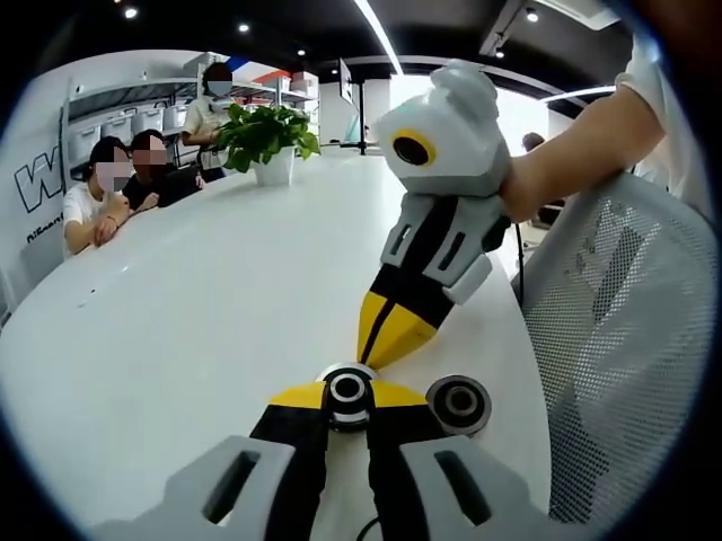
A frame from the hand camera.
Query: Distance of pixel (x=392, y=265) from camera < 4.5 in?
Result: No.
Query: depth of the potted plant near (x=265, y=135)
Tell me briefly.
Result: 23.8 in from the camera.
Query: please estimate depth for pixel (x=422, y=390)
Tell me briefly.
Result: I'd say 5.4 in.
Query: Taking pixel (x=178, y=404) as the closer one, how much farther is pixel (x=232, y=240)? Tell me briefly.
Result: Just about 8.9 in.
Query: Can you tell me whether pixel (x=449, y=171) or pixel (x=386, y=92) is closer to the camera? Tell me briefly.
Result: The nearer one is pixel (x=449, y=171).
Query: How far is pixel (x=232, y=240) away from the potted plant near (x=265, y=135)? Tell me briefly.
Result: They're about 18.2 in apart.
